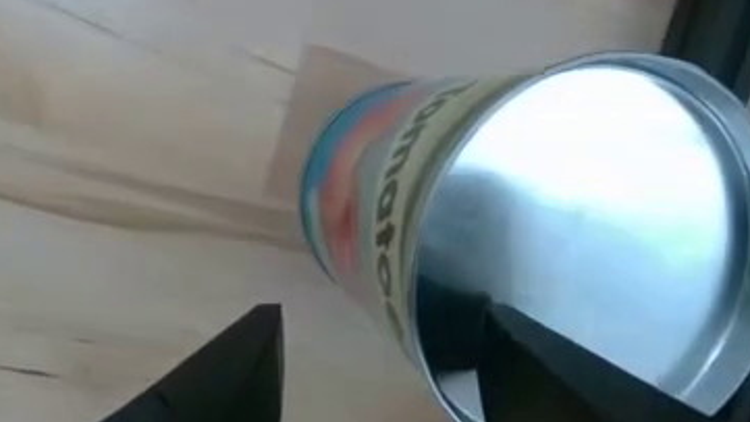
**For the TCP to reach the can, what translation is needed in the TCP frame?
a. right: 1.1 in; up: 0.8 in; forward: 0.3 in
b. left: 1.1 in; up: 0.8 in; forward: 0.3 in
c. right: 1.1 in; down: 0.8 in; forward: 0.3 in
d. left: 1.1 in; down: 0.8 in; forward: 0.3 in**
a. right: 1.1 in; up: 0.8 in; forward: 0.3 in

